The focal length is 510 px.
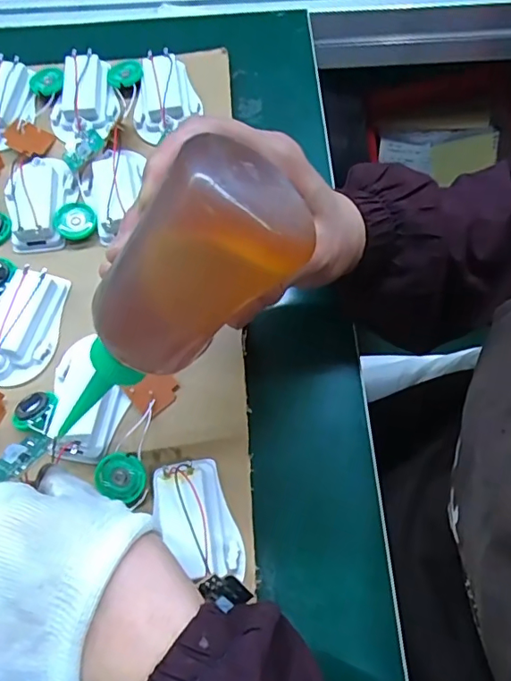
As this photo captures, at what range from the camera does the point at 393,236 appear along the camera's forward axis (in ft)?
0.908

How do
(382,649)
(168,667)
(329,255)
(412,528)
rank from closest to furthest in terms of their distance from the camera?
(168,667) < (329,255) < (382,649) < (412,528)

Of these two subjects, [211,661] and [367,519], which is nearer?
[211,661]

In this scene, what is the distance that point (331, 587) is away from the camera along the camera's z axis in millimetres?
279

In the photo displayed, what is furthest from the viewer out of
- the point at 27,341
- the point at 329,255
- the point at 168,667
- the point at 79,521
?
the point at 27,341

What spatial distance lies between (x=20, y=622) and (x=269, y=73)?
0.414 m

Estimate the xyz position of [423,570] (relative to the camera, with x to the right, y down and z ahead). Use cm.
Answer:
(12.2, 16.7, 36.8)

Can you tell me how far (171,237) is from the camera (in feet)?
0.592

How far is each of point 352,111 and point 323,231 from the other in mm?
813

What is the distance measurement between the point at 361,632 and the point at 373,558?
38 millimetres

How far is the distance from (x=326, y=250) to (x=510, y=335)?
0.346 ft

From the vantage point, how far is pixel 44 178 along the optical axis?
1.194 feet

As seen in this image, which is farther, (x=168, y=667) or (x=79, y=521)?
(x=79, y=521)

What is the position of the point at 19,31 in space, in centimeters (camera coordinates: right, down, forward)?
(-20.9, -27.3, 44.8)

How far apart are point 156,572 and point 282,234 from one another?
14.5 centimetres

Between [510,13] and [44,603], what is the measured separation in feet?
1.901

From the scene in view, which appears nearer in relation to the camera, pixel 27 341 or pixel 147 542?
pixel 147 542

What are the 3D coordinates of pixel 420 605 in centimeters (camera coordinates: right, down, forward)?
(11.6, 18.6, 35.5)

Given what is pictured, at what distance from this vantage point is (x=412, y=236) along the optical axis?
0.274m

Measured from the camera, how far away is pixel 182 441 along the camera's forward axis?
0.303m

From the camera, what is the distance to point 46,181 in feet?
1.192

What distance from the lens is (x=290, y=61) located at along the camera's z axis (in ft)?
1.406

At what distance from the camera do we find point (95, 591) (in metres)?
0.194
